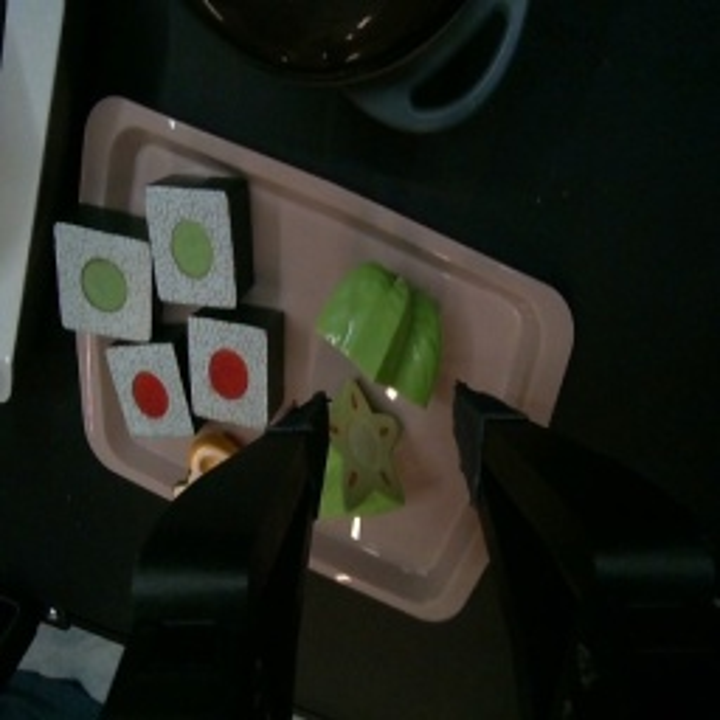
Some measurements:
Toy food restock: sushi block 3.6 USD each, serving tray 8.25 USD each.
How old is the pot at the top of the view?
The photo doesn't show how old the pot is, so I can't tell.
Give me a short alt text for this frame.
A gripper reaches over a tray holding toy sushi pieces and green star-shaped toy fruit on a dark surface.
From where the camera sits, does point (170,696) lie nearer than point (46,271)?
yes
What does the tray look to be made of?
It looks like smooth, glossy plastic.
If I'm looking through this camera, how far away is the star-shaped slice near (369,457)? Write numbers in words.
one hundred ninety-seven millimetres
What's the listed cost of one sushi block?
3.6 USD
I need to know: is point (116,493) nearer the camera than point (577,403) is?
no
